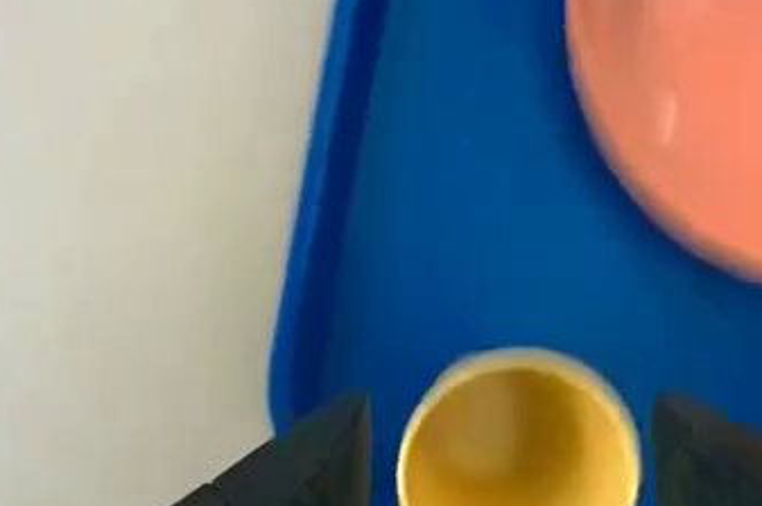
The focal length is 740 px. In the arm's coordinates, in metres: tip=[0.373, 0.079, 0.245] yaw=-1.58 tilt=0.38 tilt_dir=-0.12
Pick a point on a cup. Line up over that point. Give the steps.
Cup: pixel (521, 446)
Going straight down, the gripper lands at: (446, 347)
Offset right in the picture ≈ 0.032 m
Offset up in the picture ≈ -0.044 m
Picture right, in the arm's axes = (cos(yaw), sin(yaw)) = (cos(-1.58), sin(-1.58)) = (-0.009, -1.000)
Picture up, in the arm's axes = (-sin(yaw), cos(yaw)) = (1.000, -0.009)
Move = offset right × picture right + offset up × picture up = 0.032 × (-0.009, -1.000) + (-0.044) × (1.000, -0.009) = (-0.044, -0.032) m
Target = tip + move = (0.373, 0.079) + (-0.044, -0.032) = (0.329, 0.047) m
Distance to move = √((-0.044)² + (-0.032)²) = 0.054 m
Already lined up (within 0.02 m)? 0.054 ≥ 0.02, so no
